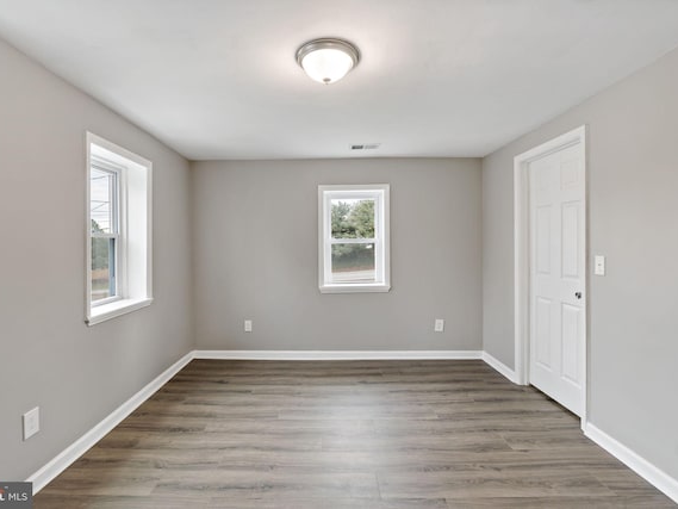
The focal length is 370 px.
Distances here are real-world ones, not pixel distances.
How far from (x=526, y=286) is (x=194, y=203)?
11.8 feet

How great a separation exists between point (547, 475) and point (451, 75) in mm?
2369

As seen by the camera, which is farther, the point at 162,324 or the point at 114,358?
the point at 162,324

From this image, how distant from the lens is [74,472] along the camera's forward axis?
6.85ft

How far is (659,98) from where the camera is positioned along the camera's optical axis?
6.59 feet

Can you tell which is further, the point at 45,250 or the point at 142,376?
the point at 142,376

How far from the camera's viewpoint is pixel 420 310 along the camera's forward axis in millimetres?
4248

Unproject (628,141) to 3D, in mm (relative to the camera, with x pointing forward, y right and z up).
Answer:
(2203, 1704, 667)

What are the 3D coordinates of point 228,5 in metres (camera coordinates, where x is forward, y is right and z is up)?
(1.50, -0.46, 1.02)

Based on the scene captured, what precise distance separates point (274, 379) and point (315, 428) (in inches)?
41.6

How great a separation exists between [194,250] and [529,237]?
3509mm

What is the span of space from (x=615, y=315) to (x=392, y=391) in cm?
179

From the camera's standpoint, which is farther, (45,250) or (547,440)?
(547,440)

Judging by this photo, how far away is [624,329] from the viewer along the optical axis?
2.25 m

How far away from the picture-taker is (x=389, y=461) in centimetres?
223

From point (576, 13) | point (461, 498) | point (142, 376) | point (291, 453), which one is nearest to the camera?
point (576, 13)

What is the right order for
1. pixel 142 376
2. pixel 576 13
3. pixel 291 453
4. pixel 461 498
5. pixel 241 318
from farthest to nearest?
pixel 241 318, pixel 142 376, pixel 291 453, pixel 461 498, pixel 576 13

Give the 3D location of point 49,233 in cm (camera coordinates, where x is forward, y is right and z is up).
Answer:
(202, -162, 12)

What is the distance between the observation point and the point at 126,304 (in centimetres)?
287

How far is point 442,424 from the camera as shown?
2.69m

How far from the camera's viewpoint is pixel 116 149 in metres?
2.66

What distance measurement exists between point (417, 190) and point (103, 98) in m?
3.07

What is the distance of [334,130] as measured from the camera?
3.15 metres
